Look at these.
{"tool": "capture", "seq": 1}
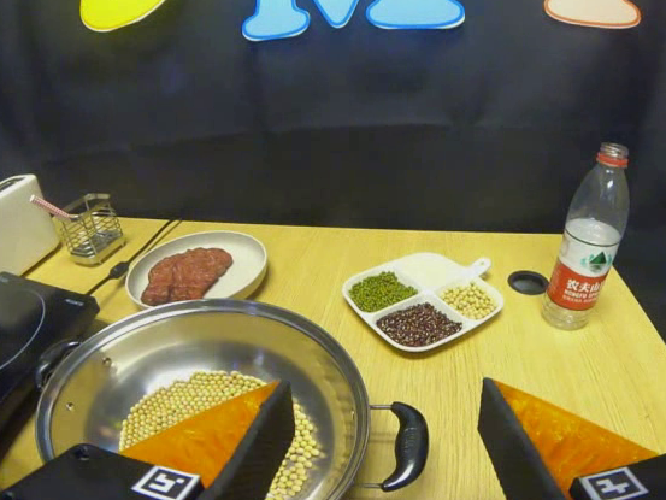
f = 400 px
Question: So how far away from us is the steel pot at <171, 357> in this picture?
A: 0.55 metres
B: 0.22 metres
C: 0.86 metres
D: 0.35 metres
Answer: D: 0.35 metres

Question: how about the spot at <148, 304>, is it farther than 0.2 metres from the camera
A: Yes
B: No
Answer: A: Yes

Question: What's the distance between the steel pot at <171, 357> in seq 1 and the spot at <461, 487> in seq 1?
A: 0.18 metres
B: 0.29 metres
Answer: B: 0.29 metres

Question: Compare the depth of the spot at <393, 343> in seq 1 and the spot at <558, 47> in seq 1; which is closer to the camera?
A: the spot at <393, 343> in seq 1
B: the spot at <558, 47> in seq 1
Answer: A: the spot at <393, 343> in seq 1

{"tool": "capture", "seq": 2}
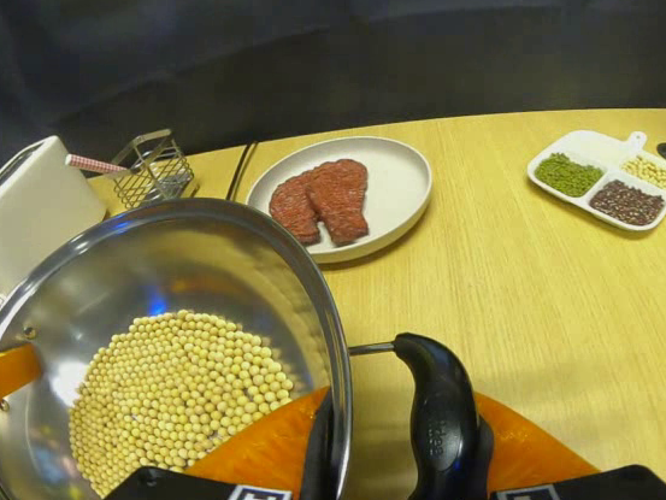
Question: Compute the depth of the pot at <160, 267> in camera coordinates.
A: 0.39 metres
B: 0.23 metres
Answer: B: 0.23 metres

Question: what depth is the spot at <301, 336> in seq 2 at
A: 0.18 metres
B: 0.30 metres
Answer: A: 0.18 metres

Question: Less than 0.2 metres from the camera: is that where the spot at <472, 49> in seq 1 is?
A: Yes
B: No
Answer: B: No

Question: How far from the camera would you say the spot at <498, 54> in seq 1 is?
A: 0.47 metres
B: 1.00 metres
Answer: A: 0.47 metres

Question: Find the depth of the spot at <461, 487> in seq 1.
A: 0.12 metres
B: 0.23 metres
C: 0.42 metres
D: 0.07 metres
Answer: B: 0.23 metres

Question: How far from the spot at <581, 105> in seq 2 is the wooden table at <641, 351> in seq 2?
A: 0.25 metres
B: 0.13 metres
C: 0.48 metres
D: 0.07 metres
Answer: C: 0.48 metres

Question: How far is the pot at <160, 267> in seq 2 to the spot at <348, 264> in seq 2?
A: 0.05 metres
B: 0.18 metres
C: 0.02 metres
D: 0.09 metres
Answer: B: 0.18 metres

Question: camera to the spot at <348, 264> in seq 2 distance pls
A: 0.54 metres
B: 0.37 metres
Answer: B: 0.37 metres

